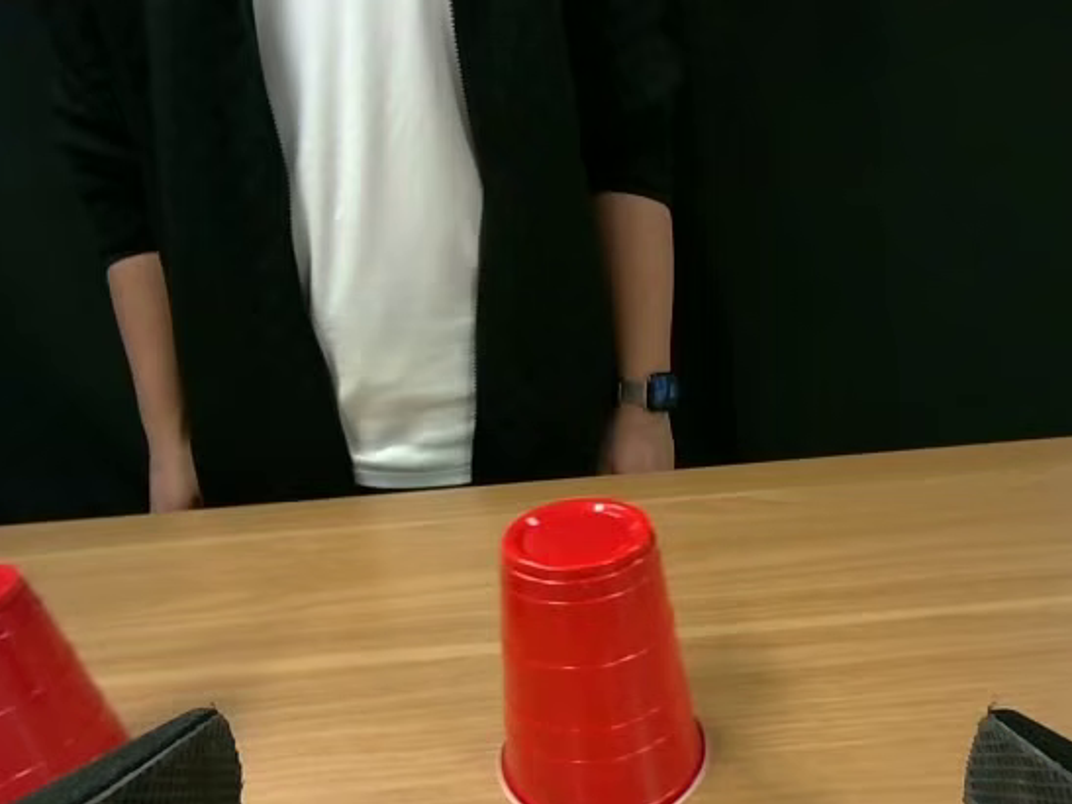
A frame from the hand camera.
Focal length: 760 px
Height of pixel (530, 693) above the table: 58 millimetres.
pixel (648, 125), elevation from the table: 267 millimetres.
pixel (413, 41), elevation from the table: 341 millimetres.
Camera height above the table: 257 millimetres.
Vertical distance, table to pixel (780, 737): 0 millimetres.
